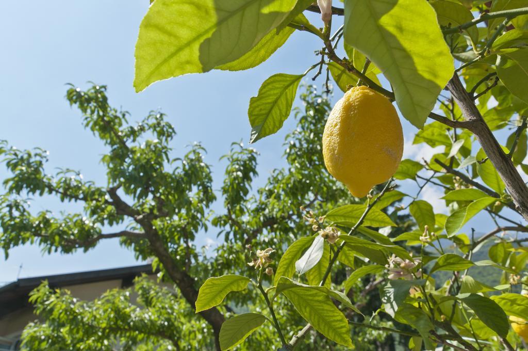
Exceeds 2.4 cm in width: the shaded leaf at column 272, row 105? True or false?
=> True
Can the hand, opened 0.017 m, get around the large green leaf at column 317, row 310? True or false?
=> False
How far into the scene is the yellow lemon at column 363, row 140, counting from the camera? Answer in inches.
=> Looking through the camera, the yellow lemon at column 363, row 140 is about 15.2 in away.
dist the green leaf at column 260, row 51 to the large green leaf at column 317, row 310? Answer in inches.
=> The 3D distance between the green leaf at column 260, row 51 and the large green leaf at column 317, row 310 comes to 9.2 in.
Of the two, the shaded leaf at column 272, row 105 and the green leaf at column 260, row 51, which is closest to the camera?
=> Measured from the camera, the closer of the shaded leaf at column 272, row 105 and the green leaf at column 260, row 51 is the green leaf.
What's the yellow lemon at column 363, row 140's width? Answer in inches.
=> A gripper closing on the yellow lemon at column 363, row 140 needs an opening of about 2.6 in.
